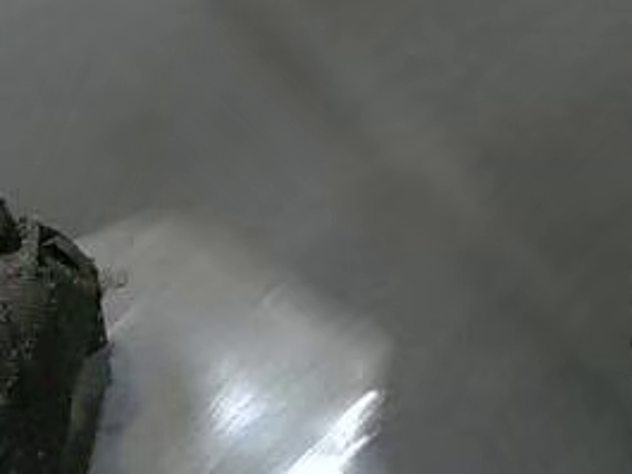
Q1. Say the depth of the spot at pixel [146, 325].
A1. About 0.126 meters from the camera.

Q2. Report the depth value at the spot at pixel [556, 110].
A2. About 0.151 meters.

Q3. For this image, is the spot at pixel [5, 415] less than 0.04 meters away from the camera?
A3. no

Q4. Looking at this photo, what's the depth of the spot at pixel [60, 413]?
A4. The spot at pixel [60, 413] sits about 0.091 meters away.

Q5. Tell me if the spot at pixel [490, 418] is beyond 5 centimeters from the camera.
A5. yes

